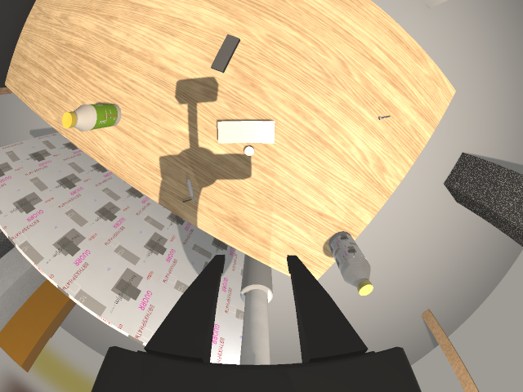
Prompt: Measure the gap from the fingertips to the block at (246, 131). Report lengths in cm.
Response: 28.5 centimeters.

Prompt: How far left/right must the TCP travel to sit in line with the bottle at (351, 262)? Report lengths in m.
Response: Right by 0.189 meters.

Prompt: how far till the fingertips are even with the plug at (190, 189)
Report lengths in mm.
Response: 305 millimeters.

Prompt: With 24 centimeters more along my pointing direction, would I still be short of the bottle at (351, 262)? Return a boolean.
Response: False

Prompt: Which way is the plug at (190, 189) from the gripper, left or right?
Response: Left.

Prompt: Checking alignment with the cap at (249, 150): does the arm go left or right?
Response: Left.

